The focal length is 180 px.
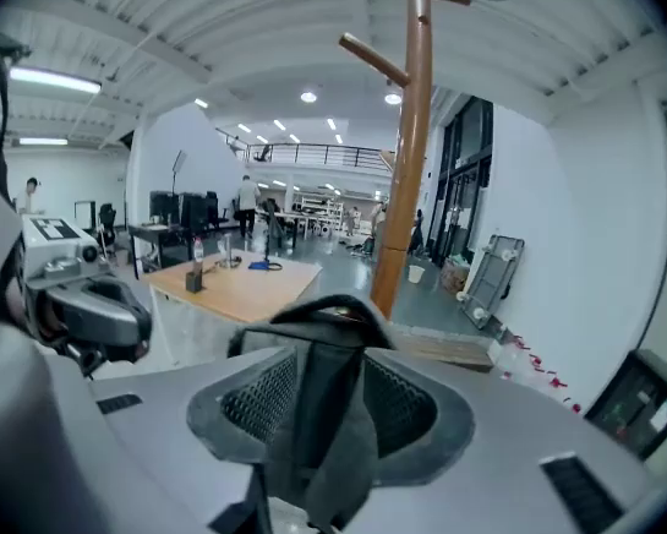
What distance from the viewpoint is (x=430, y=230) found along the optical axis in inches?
199.70

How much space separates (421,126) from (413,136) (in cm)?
1.5

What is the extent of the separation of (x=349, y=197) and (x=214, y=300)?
4984 mm

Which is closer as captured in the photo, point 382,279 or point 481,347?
point 382,279

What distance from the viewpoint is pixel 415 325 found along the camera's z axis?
6.144 feet

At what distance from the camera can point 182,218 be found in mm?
3329

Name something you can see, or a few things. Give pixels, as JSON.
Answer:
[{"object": "broad dark strap", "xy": [350, 459]}]

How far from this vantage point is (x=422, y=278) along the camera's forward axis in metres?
3.335

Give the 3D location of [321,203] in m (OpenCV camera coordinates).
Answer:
(-0.357, -1.848, 5.240)

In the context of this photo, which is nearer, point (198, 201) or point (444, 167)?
point (198, 201)

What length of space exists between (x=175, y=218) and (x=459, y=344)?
5.117m

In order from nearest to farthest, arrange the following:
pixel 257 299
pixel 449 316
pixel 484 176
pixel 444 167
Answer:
pixel 257 299 < pixel 449 316 < pixel 484 176 < pixel 444 167

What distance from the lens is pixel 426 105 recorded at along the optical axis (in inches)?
5.64

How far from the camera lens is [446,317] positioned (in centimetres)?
207.3

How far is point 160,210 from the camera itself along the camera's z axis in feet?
8.663

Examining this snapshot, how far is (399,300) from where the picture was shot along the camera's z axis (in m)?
2.395

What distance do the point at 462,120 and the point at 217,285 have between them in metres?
6.057

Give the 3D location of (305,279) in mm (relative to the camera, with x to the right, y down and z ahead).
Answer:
(-206, 94, 1341)
